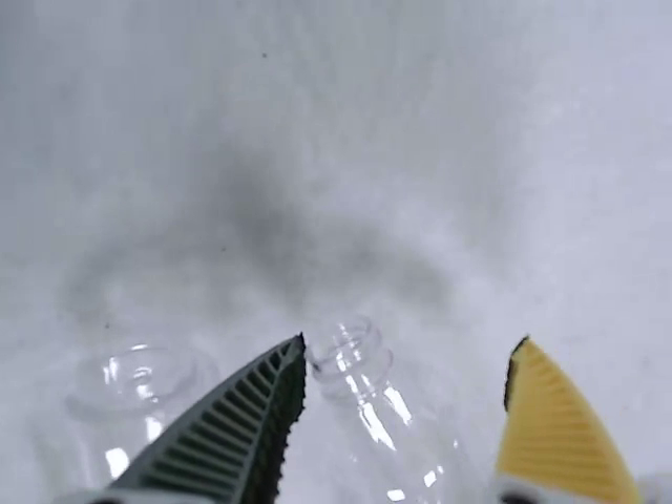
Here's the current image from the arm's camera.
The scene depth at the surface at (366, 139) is eleven centimetres.
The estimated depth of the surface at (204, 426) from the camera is nine centimetres.
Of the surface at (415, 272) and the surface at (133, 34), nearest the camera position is the surface at (133, 34).
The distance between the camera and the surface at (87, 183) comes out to eleven centimetres.
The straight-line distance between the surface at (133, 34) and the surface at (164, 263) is five centimetres.
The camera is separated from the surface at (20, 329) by thirteen centimetres.
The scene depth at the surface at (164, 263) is twelve centimetres.
